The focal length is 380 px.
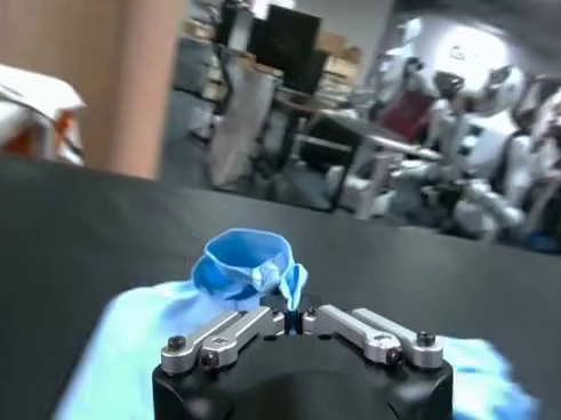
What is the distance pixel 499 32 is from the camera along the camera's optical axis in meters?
5.89

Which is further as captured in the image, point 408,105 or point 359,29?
point 359,29

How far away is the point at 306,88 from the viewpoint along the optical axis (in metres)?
3.18

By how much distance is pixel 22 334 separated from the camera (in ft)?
0.89

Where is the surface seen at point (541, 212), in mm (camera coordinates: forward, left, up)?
(3506, -2428, -27)

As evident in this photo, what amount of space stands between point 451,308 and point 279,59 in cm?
191.9

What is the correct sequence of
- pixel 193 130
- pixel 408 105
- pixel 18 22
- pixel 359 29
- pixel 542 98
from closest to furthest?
pixel 18 22 → pixel 408 105 → pixel 542 98 → pixel 193 130 → pixel 359 29

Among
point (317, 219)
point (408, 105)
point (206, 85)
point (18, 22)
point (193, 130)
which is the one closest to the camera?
point (317, 219)

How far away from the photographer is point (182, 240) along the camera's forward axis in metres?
0.45

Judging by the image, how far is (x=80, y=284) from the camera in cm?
33.3

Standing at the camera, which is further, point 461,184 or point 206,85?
point 206,85

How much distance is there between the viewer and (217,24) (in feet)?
9.57

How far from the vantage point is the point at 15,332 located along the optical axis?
0.886 feet

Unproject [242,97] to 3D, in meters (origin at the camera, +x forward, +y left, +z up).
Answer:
(2.653, 0.269, 0.795)

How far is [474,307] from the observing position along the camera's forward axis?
0.51m

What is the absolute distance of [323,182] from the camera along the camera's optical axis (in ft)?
11.96

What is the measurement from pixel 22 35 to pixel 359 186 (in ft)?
7.60

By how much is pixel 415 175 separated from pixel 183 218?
1891 millimetres

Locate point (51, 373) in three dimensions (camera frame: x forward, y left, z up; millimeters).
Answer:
(251, 156, -112)

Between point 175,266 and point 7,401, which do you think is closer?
point 7,401

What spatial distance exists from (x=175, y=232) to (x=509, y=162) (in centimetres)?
185.5

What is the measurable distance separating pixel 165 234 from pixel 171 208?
0.235 ft

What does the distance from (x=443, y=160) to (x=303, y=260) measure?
1808 mm
